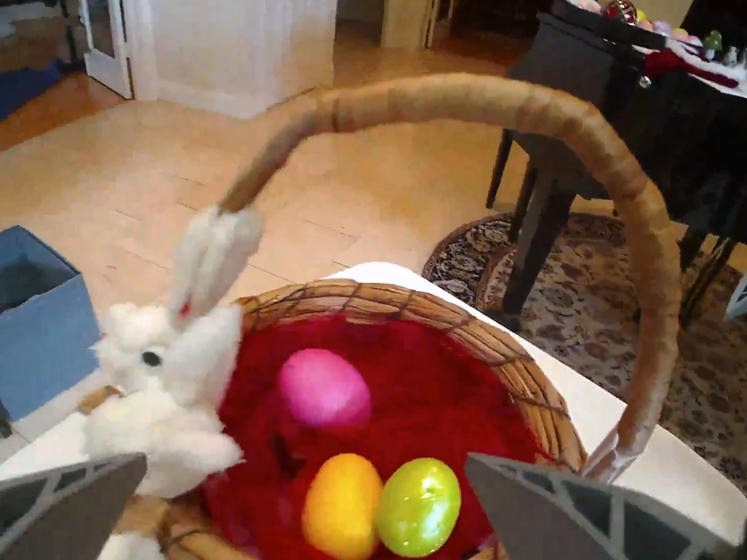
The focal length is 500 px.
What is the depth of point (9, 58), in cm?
375.6
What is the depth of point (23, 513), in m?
0.077
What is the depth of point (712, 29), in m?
1.013
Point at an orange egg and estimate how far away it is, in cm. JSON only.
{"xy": [341, 508], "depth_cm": 22.4}
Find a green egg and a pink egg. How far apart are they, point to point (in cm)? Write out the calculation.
Green egg: pixel (418, 506), depth ≈ 20.5 cm
Pink egg: pixel (323, 398), depth ≈ 25.6 cm
Difference across the image ≈ 5.4 cm
Depth difference = 25.6 - 20.5 = 5.1 cm
Total distance = √(difference across the image² + depth difference²) = √(5.4² + 5.1²) = 7.4 cm
